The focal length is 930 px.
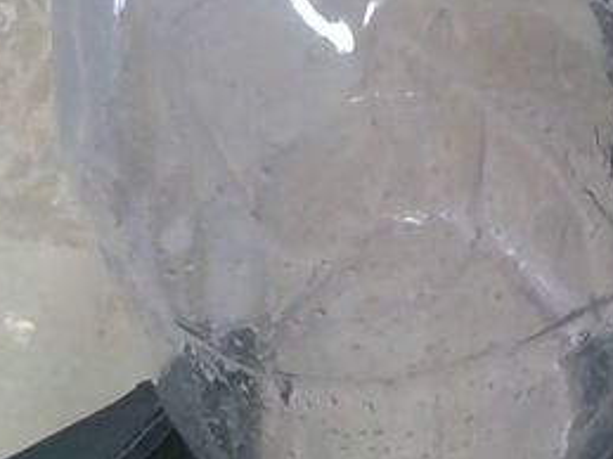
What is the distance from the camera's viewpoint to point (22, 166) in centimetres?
46.4

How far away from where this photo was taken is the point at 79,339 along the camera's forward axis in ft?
1.347

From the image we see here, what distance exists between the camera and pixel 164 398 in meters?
0.118

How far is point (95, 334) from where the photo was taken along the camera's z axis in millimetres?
411

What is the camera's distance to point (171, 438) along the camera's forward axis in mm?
109

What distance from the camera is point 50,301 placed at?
422 mm

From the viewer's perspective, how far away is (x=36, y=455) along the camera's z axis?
0.332ft

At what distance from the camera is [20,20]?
0.515 metres
